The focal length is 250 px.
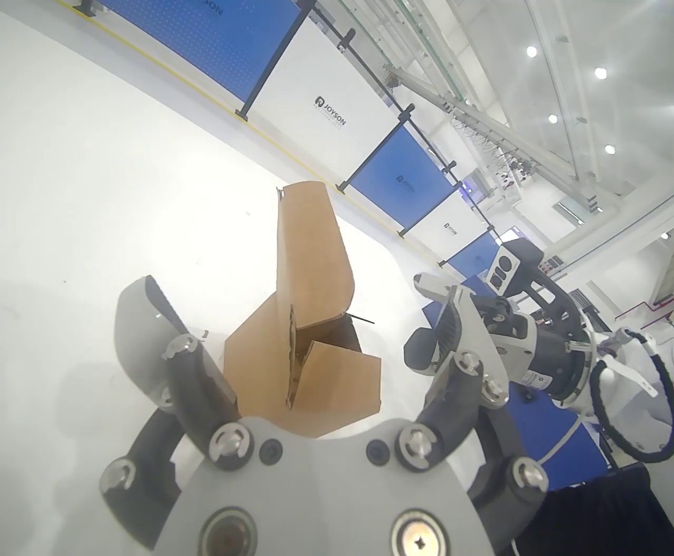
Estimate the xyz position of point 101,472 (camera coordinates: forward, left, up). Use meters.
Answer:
(0.120, 0.118, -0.102)

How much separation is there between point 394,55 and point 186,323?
649.5cm

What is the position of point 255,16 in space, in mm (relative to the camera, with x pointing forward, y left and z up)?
(2061, 636, 2311)

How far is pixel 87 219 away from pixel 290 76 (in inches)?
119.07

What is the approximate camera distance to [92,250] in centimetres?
18.8

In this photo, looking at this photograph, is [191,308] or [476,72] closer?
[191,308]

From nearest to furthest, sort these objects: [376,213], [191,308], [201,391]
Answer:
[201,391], [191,308], [376,213]

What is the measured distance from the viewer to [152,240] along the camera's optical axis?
0.758 ft

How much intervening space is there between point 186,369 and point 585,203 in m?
7.256

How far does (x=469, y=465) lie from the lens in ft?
1.176

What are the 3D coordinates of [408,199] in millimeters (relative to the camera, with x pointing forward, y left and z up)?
(3683, -1187, 1150)

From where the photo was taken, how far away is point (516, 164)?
18.428ft

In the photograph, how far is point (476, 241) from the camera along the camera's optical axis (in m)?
4.551

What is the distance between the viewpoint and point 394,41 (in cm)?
455.3

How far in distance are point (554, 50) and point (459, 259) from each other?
3.619m

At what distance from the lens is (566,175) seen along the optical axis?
191.55 inches

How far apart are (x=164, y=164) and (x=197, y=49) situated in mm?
2902

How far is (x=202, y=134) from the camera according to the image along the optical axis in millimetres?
416

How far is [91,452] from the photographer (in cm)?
12.2

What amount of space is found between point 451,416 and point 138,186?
0.331 metres

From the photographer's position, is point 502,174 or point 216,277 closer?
point 216,277

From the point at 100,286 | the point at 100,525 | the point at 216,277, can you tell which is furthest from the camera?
the point at 216,277

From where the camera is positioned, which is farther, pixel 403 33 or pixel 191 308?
pixel 403 33
